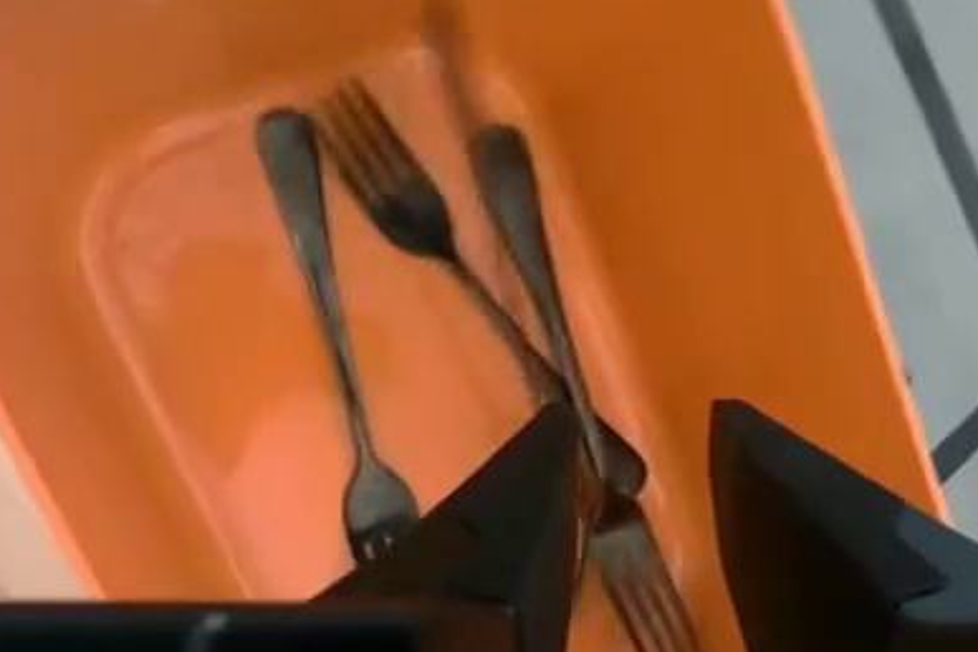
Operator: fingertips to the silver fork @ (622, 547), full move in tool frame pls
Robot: 0.7 centimeters to the right, 13.8 centimeters down, 15.3 centimeters forward
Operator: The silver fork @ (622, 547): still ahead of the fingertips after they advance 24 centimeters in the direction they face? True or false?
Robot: False
